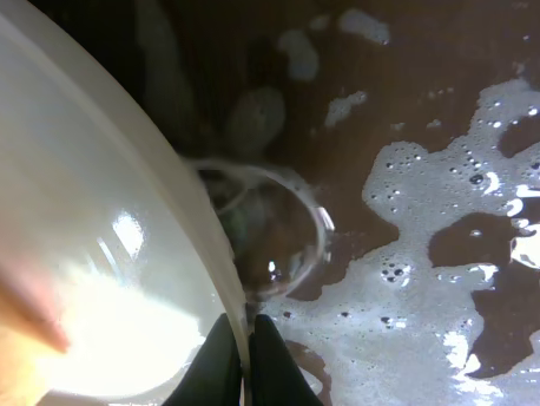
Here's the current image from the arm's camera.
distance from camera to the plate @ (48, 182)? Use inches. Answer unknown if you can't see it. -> 3.4 inches
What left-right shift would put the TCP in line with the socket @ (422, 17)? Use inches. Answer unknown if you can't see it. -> unknown
